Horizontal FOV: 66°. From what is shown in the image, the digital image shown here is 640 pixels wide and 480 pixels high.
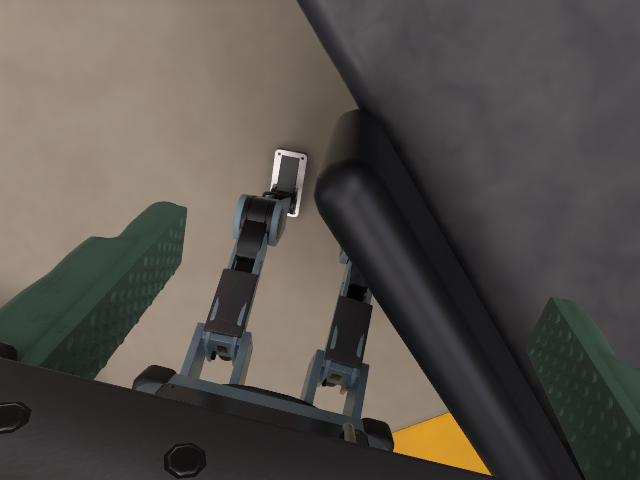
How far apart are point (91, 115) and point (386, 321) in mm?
1086

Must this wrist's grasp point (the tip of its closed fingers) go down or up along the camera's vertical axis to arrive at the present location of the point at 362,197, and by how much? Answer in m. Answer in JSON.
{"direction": "up", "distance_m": 0.033}

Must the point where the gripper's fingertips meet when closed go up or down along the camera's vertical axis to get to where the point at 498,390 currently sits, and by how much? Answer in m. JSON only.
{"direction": "down", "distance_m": 0.079}

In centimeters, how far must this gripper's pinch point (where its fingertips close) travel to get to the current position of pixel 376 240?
10.6

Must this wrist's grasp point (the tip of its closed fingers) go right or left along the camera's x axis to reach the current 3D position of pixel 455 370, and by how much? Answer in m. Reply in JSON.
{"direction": "right", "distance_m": 0.066}

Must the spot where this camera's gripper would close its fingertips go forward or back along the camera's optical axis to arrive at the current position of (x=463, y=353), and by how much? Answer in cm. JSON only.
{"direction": "forward", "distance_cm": 13.2}

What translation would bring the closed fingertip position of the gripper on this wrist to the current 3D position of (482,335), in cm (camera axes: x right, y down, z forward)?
(9.4, 5.1, 17.2)

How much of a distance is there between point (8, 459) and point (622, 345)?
19.03 inches

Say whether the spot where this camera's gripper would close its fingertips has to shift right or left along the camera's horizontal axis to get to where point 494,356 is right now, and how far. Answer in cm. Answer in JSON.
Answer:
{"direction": "right", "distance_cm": 10.3}

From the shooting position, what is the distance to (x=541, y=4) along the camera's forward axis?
1.062 ft

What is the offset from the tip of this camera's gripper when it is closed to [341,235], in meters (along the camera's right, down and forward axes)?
(-0.001, -0.014, 0.109)

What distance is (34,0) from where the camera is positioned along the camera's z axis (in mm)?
1290

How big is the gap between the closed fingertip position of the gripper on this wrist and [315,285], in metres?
1.432

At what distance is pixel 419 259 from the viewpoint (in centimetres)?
26.6

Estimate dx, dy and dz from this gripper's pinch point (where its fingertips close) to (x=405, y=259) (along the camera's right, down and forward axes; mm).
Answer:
(32, -2, 109)

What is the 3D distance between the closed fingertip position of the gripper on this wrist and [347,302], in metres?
0.746

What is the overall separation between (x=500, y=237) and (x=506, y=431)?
0.155 meters

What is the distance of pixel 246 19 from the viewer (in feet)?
4.127

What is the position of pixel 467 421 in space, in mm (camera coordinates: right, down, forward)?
(91, 112, 304)

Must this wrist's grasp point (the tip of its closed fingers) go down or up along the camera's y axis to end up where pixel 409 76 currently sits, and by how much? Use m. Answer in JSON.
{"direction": "up", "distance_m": 0.128}
